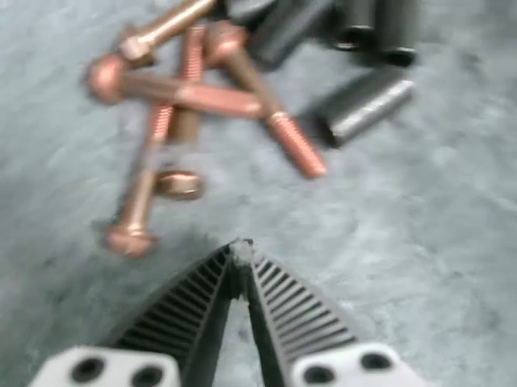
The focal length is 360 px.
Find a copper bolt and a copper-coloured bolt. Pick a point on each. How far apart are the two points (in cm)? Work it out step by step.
Copper bolt: pixel (139, 43), depth ≈ 14.7 cm
Copper-coloured bolt: pixel (110, 81), depth ≈ 14.2 cm
Gap across the image ≈ 1.9 cm
Depth gap = 14.7 - 14.2 = 0.5 cm
Straight-line distance = √(gap across the image² + depth gap²) = √(1.9² + 0.5²) = 2.0 cm
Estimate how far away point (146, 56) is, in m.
0.15
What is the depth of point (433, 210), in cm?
13.3
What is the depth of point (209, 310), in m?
0.10
